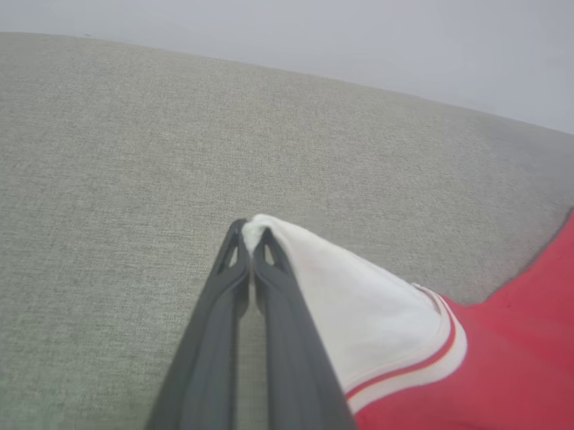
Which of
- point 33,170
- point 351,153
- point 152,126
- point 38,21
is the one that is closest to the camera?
point 33,170

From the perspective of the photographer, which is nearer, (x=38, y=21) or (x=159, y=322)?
(x=159, y=322)

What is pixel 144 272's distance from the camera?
0.17 meters

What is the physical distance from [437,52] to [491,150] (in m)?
0.29

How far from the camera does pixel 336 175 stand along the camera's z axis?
0.836ft

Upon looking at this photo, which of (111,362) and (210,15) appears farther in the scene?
(210,15)

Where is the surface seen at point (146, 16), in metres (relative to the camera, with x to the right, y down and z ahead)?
(-0.234, -0.333, 0.456)

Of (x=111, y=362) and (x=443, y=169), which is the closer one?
(x=111, y=362)

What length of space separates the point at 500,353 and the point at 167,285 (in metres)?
0.21

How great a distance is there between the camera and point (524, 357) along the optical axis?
191 millimetres

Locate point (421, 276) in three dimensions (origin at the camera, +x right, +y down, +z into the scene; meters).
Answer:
(0.095, 0.043, 0.214)

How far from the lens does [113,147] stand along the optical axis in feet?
0.71

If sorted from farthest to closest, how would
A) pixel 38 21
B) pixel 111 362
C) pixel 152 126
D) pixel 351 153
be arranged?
pixel 38 21
pixel 351 153
pixel 152 126
pixel 111 362

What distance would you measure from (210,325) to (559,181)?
1.502 ft

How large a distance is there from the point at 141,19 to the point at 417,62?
0.50m

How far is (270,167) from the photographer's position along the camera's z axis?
0.24 metres

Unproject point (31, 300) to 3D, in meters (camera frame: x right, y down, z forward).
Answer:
(-0.134, 0.046, 0.143)

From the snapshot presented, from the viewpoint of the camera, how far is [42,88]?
0.796ft

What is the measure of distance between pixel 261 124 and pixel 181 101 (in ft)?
0.27

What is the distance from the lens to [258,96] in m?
0.32

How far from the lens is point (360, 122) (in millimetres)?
326

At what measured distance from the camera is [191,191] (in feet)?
0.68
